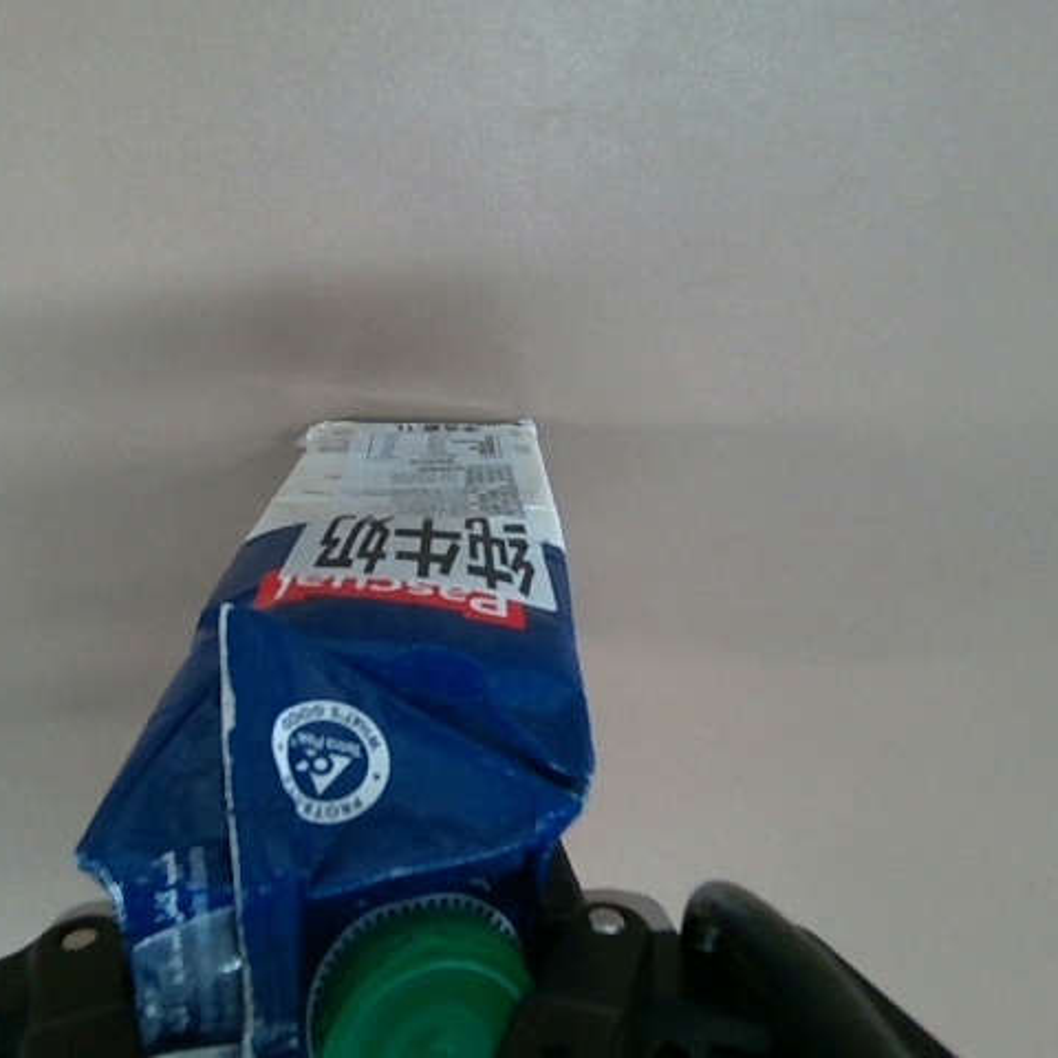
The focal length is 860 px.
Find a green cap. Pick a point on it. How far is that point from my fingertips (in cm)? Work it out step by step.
Where the fingertips would meet: at (378, 843), depth ≈ 16.4 cm
Green cap: at (422, 979), depth ≈ 10.3 cm
Ahead = object depth − fingertip depth = 10.3 − 16.4 = -6.1 cm
Right of the fingertips ≈ 0.9 cm
Down from the fingertips ≈ -0.6 cm
Straight-line distance = √(ahead² + right² + down²) = √((-6.1)² + 0.9² + (-0.6)²) = 6.2 cm
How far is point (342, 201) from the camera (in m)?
0.258
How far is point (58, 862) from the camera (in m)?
0.353
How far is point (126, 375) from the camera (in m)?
0.278
